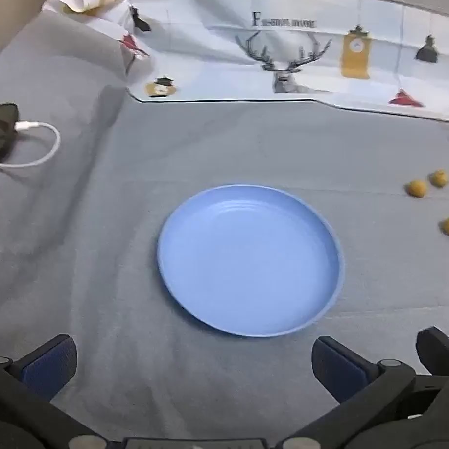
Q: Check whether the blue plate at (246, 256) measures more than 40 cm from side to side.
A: no
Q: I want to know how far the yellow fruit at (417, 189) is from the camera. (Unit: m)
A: around 0.449 m
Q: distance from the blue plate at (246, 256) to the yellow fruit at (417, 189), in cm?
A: around 28.5 cm
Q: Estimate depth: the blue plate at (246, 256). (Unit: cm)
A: around 39.3 cm
